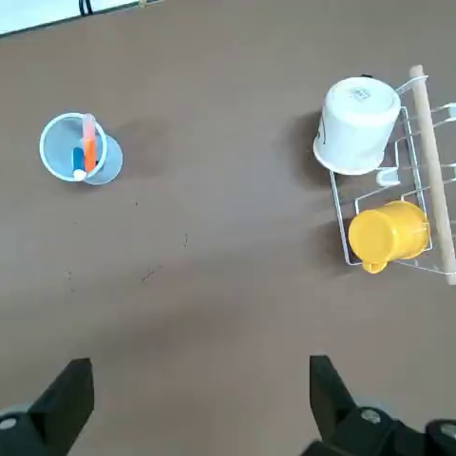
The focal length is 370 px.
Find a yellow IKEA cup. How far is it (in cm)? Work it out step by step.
Position in the image: (387, 233)
Edges: (352, 249), (426, 218)
Span in the image = √((426 - 352)² + (249 - 218)²) = 80 px
True span ≈ 9.6 cm
Depth = focal length × true span / span in the image = 370 × 9.6 / 80 = 44.4 cm
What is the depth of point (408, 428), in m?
0.10
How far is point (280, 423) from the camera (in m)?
0.60
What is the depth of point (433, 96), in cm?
56.7
